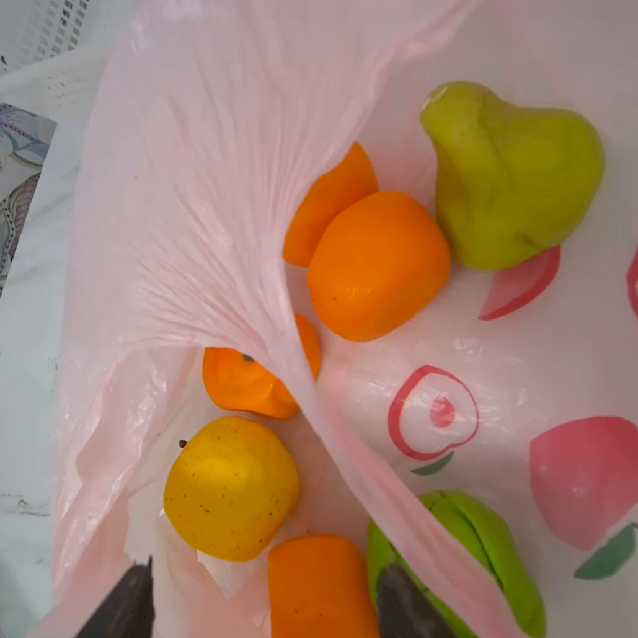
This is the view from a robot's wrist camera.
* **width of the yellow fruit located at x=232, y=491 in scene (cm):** 6.7
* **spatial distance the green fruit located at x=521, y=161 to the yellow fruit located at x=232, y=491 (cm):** 19.5
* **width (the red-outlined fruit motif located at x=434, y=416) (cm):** 4.9
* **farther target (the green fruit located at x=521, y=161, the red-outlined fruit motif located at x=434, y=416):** red-outlined fruit motif
